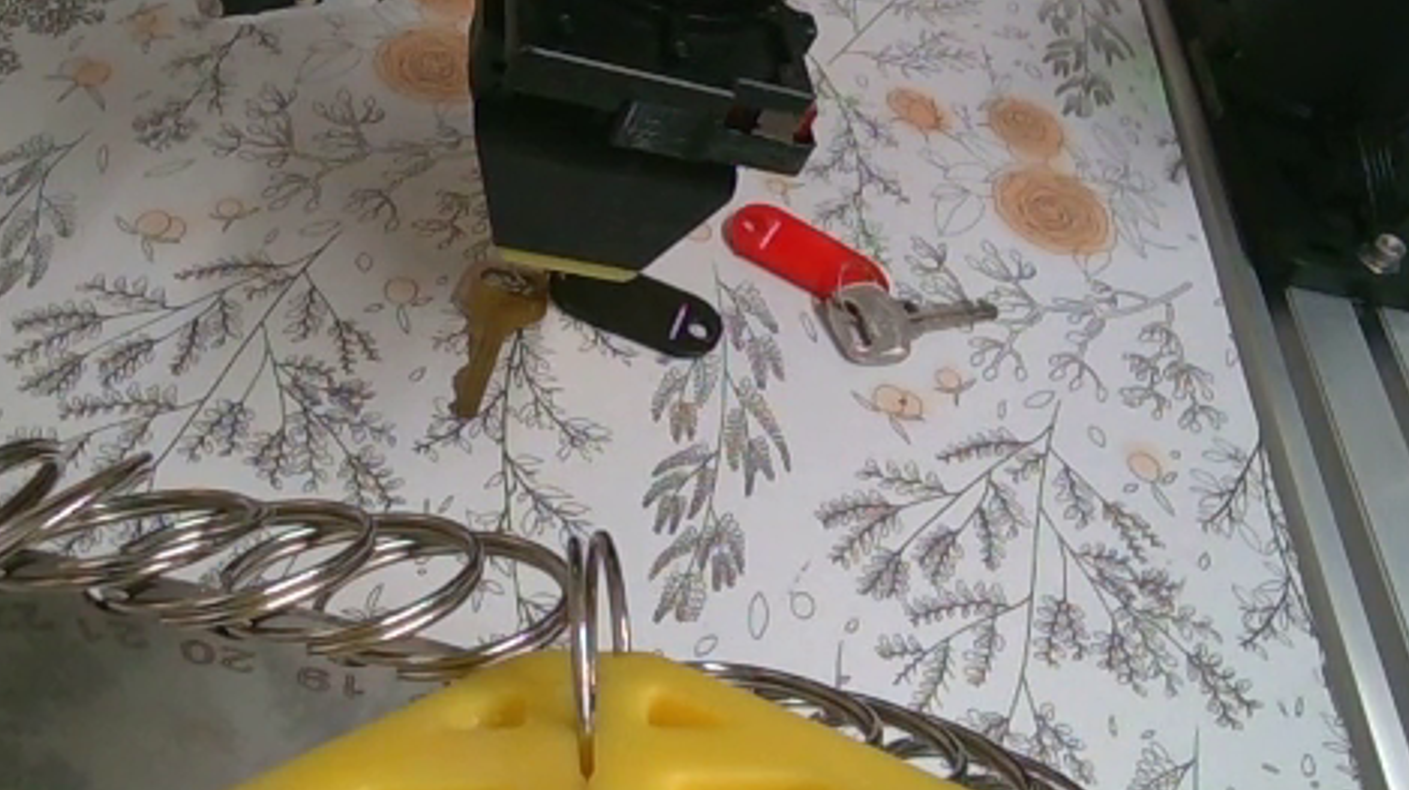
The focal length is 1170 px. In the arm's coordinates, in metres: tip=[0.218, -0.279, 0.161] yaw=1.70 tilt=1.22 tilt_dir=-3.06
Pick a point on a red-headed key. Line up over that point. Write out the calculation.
Red-headed key: pixel (764, 232)
Going straight down, the gripper lands: below the picture
Error right in the picture ≈ 0.073 m
Error up in the picture ≈ 0.206 m
Picture right, in the arm's axes = (cos(yaw), sin(yaw)) = (cos(1.70), sin(1.70)) = (-0.129, 0.992)
Picture up, in the arm's axes = (-sin(yaw), cos(yaw)) = (-0.992, -0.129)
Move = error right × picture right + error up × picture up = 0.073 × (-0.129, 0.992) + 0.206 × (-0.992, -0.129) = (-0.214, 0.046) m
Target = tip + move = (0.218, -0.279) + (-0.214, 0.046) = (0.004, -0.233) m
Distance to move = √((-0.214)² + 0.046²) = 0.219 m
Already lined up (within 0.02 m)? 0.219 ≥ 0.02, so no
